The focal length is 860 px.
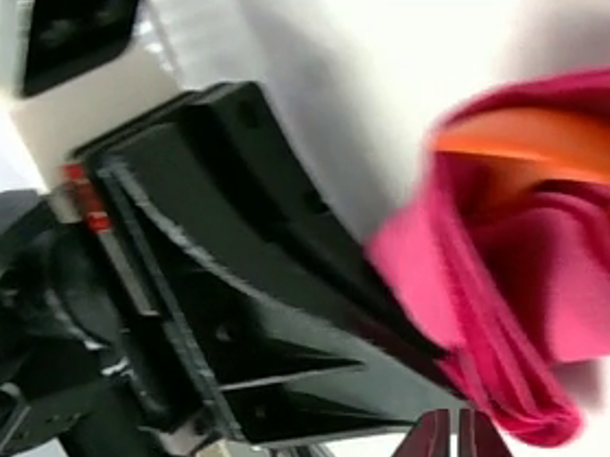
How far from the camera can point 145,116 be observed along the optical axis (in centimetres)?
26.9

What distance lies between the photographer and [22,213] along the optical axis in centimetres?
30.6

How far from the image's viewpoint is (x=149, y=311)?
26.2 centimetres

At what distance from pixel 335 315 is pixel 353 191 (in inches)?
3.27

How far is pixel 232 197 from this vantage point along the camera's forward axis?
0.823 feet

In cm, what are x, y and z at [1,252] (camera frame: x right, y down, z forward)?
(-9.5, 0.8, 29.5)

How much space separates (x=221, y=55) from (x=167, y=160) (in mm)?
125

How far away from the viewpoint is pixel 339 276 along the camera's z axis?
235mm

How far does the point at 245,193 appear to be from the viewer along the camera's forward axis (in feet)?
0.830

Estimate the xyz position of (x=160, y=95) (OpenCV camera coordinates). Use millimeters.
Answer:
(-42, -41, 279)

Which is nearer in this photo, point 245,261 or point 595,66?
point 595,66

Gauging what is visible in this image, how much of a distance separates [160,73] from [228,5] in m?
0.065

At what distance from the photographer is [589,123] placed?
14.7 cm

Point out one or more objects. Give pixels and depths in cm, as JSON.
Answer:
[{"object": "orange plastic utensils", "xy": [558, 147], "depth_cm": 14.7}]

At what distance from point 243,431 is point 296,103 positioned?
0.388 feet

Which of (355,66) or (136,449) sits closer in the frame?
(355,66)

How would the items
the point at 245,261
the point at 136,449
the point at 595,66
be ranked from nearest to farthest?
the point at 595,66
the point at 245,261
the point at 136,449

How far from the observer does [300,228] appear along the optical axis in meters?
0.243
